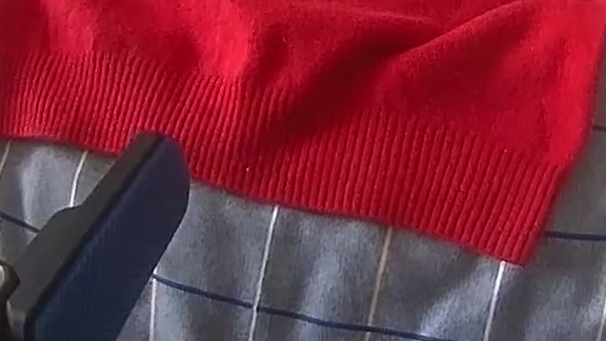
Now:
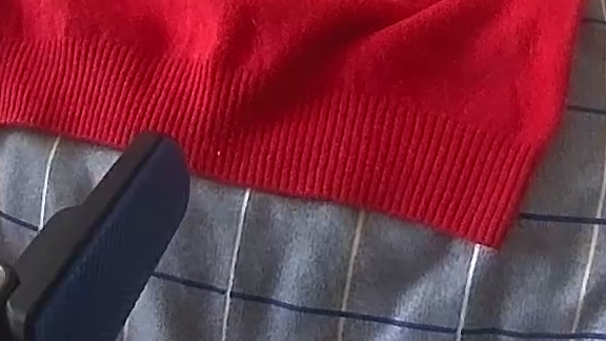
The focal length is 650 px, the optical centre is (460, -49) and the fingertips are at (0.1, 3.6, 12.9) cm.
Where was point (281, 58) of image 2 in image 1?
[311, 76]
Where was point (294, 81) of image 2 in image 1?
[323, 99]
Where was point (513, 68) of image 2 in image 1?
[541, 89]
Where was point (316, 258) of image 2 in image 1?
[343, 273]
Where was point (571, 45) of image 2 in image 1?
[598, 66]
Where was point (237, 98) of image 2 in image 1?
[266, 115]
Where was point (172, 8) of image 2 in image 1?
[201, 25]
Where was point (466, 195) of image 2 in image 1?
[493, 213]
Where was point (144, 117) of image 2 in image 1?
[173, 132]
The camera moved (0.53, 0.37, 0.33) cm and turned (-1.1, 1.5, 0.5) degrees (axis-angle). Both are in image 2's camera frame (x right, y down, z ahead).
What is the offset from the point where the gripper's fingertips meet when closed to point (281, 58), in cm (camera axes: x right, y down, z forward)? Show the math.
Match in image 1: (311, 76)
Lens distortion: too large to triangulate
Depth: about 25.4 cm
Right of the camera: about -7.3 cm
Down from the camera: about 4.3 cm
Offset = (right, down, depth) - fingertips = (-7.3, 4.3, 25.4) - (0.1, 3.6, 12.9) = (-7.4, 0.7, 12.5) cm
Is that point where the fingertips would close? no
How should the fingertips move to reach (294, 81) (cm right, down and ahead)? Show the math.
Match in image 1: (323, 99)
Lens distortion: too large to triangulate
Depth: about 25.5 cm
Right of the camera: about -6.8 cm
Down from the camera: about 5.3 cm
Offset = (right, down, depth) - fingertips = (-6.8, 5.3, 25.5) - (0.1, 3.6, 12.9) = (-6.9, 1.7, 12.6) cm
Is that point where the fingertips would close? no
